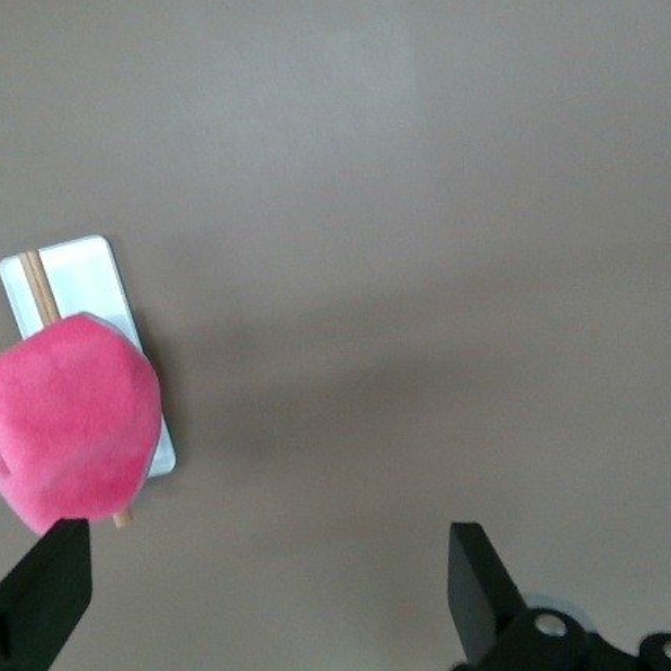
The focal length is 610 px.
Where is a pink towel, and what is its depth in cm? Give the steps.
Pixel: (72, 397)
Edge pixels: (49, 326), (93, 519)
Size in the image = √((93 − 49)² + (519 − 326)²) = 198 px
Actual size ≈ 15.9 cm
Distance = focal length × actual size ÷ size in the image = 610 × 15.9 ÷ 198 = 49.0 cm
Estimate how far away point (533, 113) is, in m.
0.527
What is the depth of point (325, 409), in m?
0.586
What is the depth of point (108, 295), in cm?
56.3
